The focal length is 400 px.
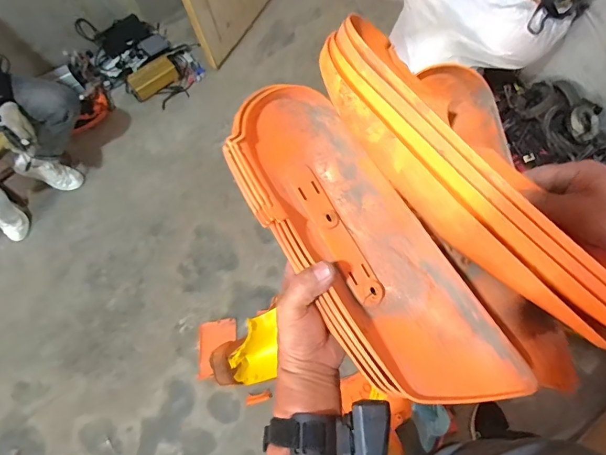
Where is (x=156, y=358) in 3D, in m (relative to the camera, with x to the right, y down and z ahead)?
(-0.508, 0.453, 1.370)

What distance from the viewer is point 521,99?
1205 millimetres

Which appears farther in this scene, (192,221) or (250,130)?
(192,221)

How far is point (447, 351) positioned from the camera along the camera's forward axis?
35.6 cm

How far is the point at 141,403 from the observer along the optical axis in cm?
131.4

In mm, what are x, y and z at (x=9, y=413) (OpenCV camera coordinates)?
(-955, 607, 1286)

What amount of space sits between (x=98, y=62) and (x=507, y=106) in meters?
1.665

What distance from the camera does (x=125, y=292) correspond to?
4.684 ft

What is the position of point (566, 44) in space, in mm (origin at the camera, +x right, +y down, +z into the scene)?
(789, -547, 1184)

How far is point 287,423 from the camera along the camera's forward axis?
33.2cm

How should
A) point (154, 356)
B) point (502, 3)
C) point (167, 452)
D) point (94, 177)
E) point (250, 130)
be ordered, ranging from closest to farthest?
point (250, 130), point (502, 3), point (167, 452), point (154, 356), point (94, 177)

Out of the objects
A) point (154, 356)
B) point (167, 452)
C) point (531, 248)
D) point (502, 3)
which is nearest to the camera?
point (531, 248)

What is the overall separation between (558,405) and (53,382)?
1.537 m

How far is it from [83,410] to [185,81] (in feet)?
4.400

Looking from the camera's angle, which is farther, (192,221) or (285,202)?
(192,221)

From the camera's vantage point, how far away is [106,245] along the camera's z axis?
4.838 ft

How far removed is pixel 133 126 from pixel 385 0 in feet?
3.894

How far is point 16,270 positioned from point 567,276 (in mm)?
1704

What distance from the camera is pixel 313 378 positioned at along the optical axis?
0.346 meters

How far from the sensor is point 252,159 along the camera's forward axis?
0.354 meters

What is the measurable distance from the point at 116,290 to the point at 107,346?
24.9 centimetres

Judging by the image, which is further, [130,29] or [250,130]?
[130,29]

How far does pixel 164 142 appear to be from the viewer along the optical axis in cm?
165.7
